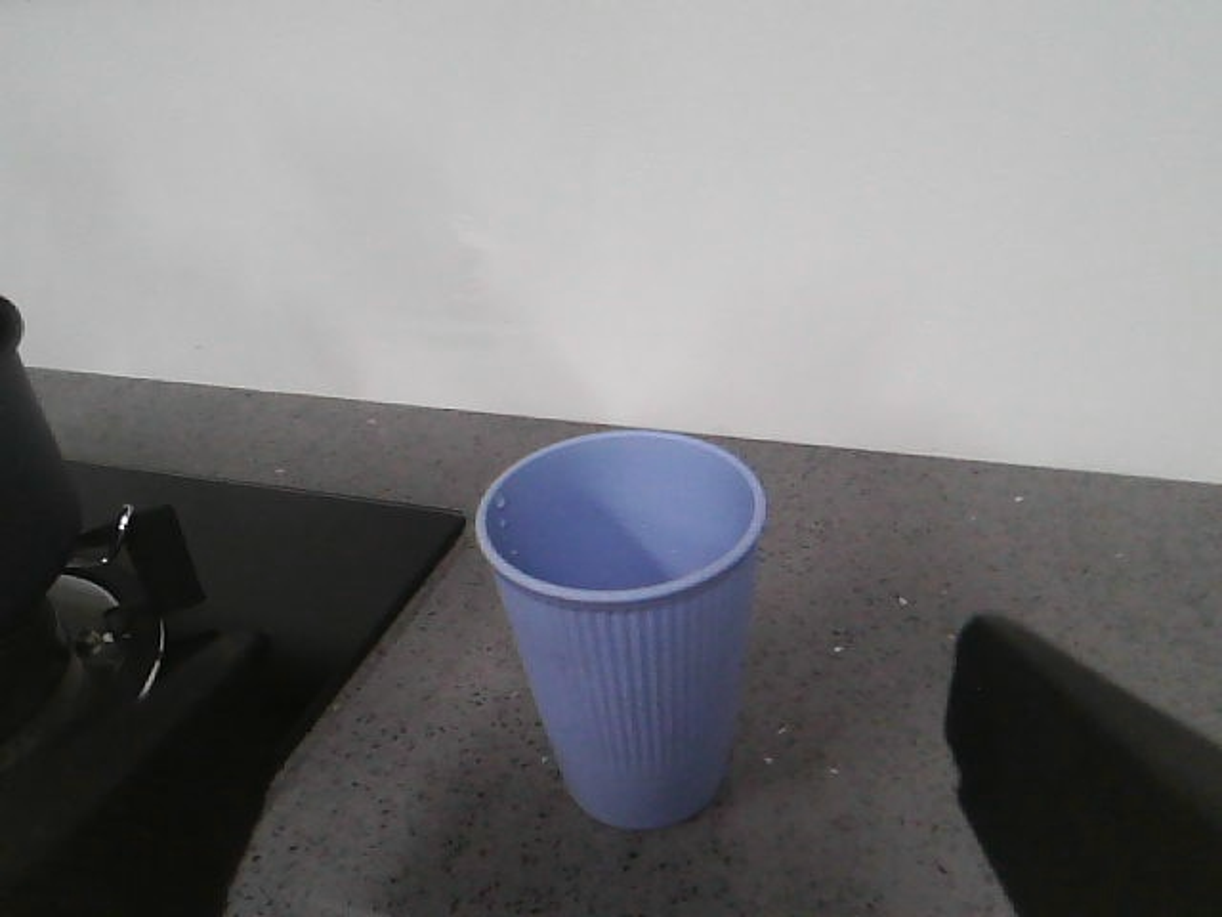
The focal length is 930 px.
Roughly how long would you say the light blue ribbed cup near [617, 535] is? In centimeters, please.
11.8cm
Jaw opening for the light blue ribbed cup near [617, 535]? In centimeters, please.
6.9cm
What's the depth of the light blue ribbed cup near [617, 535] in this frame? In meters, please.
0.309m
